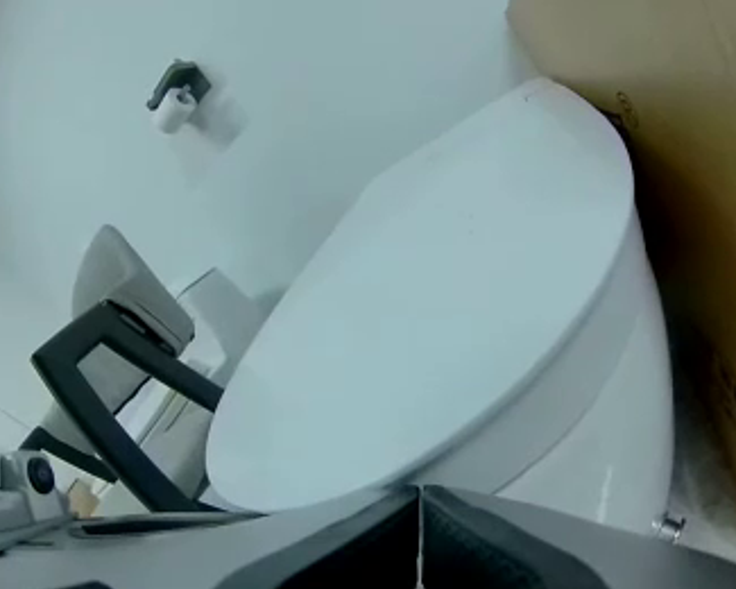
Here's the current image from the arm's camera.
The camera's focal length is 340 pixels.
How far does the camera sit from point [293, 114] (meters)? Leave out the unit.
0.877
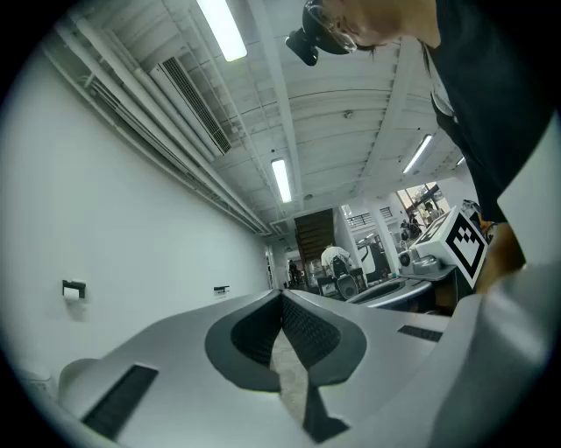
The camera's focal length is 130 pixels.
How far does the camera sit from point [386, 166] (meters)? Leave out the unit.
2.493
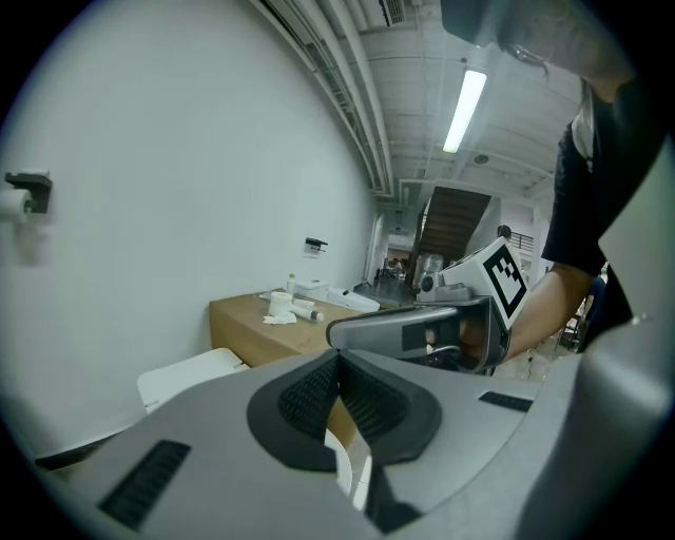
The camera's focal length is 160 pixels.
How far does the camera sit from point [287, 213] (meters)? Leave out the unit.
1.117
